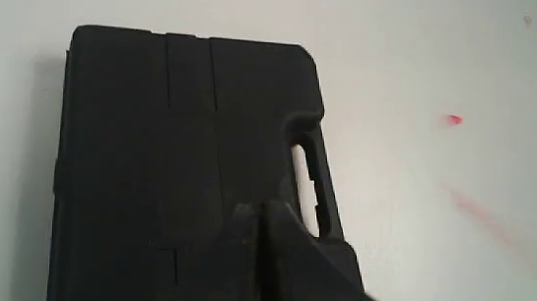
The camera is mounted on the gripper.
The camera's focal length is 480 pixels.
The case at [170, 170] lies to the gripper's left.
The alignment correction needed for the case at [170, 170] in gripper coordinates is 2 inches left and 3 inches down.
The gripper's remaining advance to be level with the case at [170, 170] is 8 inches.
